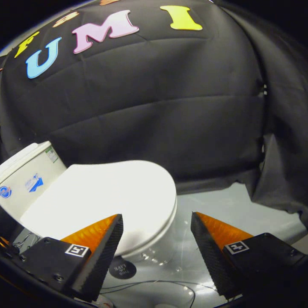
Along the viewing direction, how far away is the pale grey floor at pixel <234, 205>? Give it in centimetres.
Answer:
The camera is 64.3 cm from the pale grey floor at pixel <234, 205>.
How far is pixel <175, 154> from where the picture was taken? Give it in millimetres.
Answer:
That's 740 mm.
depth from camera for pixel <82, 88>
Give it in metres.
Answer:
Estimated at 0.566 m.
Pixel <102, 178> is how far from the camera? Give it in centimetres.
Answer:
Its depth is about 40.4 cm.
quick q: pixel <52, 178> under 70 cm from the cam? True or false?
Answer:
true
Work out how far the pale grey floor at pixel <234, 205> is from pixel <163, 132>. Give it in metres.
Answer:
Approximately 0.608 m.
